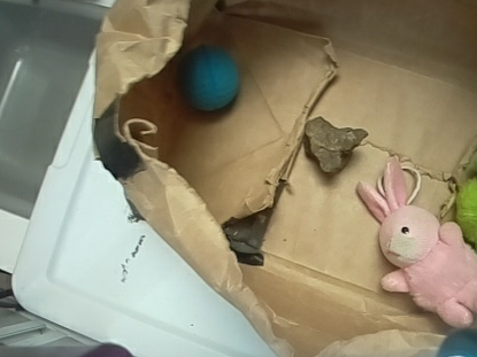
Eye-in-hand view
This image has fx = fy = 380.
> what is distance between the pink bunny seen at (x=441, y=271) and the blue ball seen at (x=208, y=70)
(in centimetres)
18.0
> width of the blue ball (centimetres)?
3.7
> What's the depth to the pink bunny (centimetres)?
20.6
